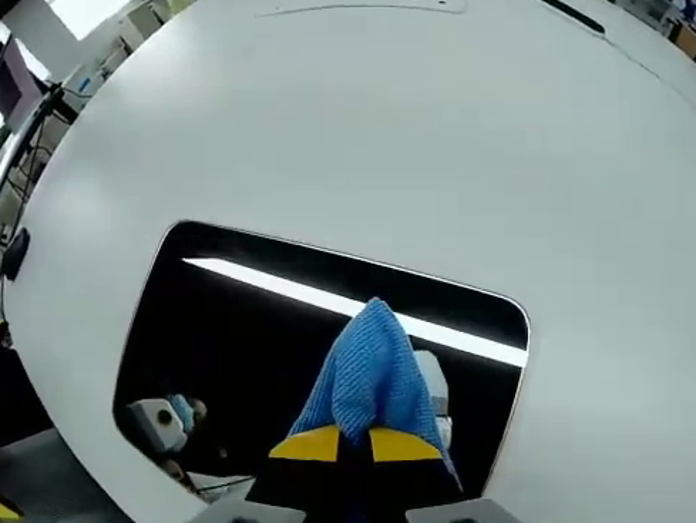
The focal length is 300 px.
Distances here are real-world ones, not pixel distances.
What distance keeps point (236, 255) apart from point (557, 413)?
0.668ft

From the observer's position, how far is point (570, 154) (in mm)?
170

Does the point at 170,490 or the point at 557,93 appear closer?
the point at 170,490

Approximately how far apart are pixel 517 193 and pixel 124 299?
288mm

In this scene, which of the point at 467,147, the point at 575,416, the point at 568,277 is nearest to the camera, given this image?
the point at 575,416

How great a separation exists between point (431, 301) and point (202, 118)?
263mm

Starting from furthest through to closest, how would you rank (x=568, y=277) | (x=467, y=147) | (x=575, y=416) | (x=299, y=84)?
(x=299, y=84) → (x=467, y=147) → (x=568, y=277) → (x=575, y=416)

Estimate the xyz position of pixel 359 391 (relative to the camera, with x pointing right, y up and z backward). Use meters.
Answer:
(0.004, -0.045, -0.097)

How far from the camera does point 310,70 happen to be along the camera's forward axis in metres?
0.244

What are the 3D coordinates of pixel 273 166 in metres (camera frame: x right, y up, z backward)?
(-0.051, 0.068, -0.200)

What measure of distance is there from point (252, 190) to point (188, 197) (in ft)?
0.195

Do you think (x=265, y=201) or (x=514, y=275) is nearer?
(x=514, y=275)

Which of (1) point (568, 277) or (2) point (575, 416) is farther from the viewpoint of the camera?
(1) point (568, 277)

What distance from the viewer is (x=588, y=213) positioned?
151 millimetres

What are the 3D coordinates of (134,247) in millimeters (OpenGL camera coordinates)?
(-174, 16, -201)

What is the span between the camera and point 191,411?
0.465 feet

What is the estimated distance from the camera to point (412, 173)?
0.584 feet

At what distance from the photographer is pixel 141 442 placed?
0.138 metres

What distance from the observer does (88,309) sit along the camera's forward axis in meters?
0.190

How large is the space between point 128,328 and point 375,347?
186 mm

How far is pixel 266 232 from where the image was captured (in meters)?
0.176

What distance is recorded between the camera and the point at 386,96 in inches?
8.33

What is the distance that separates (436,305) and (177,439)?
0.558 ft
